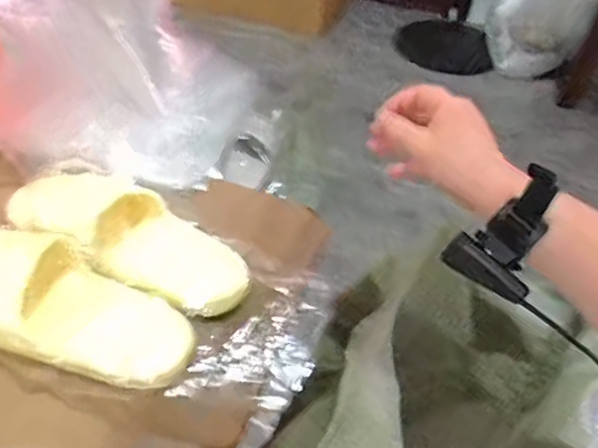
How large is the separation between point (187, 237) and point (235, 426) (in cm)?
19.1

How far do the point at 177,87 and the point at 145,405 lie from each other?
1.289 feet

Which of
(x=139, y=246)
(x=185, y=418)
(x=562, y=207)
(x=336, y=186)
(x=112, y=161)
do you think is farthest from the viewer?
(x=336, y=186)

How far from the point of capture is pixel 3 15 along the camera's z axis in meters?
0.685

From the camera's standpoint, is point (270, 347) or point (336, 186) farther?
point (336, 186)

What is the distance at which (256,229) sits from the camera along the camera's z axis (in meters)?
0.687

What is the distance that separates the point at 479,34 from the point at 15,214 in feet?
5.828

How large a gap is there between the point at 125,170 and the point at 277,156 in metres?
0.576

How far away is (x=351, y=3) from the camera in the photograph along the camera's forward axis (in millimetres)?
2084

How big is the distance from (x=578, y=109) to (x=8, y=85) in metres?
1.668

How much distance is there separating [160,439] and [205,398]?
0.161 ft

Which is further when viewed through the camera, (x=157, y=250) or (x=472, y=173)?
(x=157, y=250)

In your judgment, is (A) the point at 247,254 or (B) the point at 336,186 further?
(B) the point at 336,186

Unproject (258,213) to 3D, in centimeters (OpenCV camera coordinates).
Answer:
(-4.7, -1.2, 69.7)

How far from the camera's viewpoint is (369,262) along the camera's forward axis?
1.572 m

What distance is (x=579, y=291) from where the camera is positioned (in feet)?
1.529

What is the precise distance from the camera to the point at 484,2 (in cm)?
194.5

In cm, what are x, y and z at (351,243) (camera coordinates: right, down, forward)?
(13.4, 5.0, 157.8)

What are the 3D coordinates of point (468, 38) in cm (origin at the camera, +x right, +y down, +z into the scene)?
(56.1, -61.6, 205.6)

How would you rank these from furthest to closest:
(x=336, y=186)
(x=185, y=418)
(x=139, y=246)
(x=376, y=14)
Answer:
(x=376, y=14) > (x=336, y=186) > (x=139, y=246) > (x=185, y=418)

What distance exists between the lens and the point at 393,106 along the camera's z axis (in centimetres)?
51.6

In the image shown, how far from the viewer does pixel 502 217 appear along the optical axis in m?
0.464

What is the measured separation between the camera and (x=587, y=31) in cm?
199.1
